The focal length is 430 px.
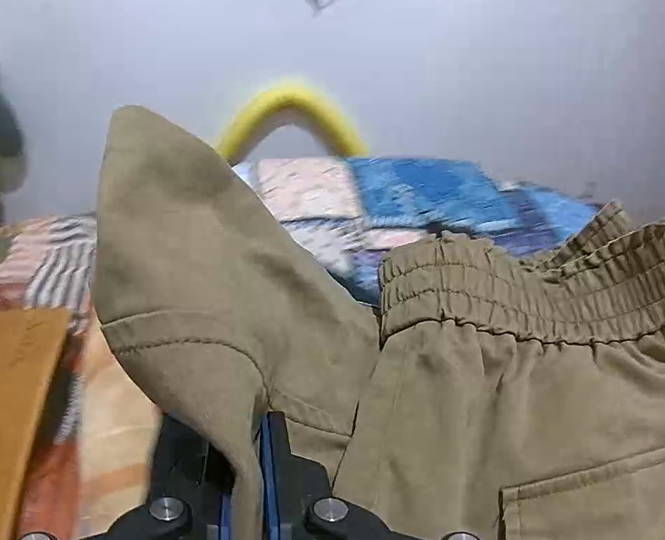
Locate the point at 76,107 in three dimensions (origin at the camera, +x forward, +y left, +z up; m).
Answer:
(1.056, 0.734, 0.516)

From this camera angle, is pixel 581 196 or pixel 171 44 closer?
pixel 171 44

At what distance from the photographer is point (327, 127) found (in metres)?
1.25

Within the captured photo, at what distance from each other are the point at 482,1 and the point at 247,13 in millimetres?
705

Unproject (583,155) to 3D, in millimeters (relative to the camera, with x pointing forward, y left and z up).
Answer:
(1454, -1014, 469)

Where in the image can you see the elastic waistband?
[528,306]

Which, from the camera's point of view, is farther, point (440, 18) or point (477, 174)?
point (440, 18)

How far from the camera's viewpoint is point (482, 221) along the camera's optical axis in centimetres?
57.8

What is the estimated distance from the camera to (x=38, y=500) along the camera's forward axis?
0.30m

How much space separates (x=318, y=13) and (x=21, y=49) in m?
0.87

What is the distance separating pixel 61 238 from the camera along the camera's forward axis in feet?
2.12

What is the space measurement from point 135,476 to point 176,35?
113.0 centimetres

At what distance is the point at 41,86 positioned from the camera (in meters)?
0.98

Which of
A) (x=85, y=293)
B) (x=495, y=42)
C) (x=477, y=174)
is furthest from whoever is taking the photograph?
(x=495, y=42)

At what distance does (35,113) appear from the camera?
1.03m

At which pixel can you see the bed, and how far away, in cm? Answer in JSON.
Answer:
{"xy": [427, 190], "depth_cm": 61.2}

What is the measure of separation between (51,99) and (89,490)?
1201 millimetres

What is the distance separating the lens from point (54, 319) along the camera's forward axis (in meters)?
0.46

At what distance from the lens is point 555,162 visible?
57.39 inches
